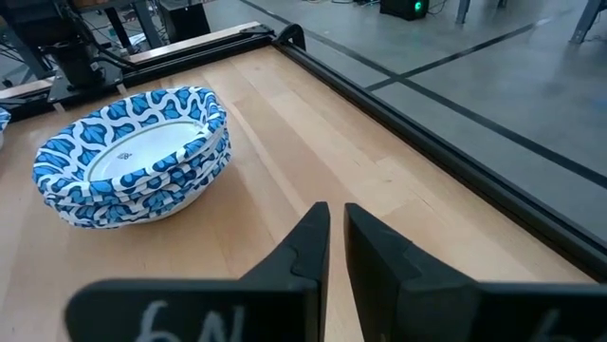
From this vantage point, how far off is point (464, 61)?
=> 2.18 metres
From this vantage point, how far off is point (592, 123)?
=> 1.53 metres
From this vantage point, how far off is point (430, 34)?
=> 2.62 metres
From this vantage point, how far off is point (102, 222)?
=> 0.27 metres
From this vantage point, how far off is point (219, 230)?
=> 0.30 metres
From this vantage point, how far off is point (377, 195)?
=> 0.31 metres
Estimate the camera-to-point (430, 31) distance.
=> 2.66 metres
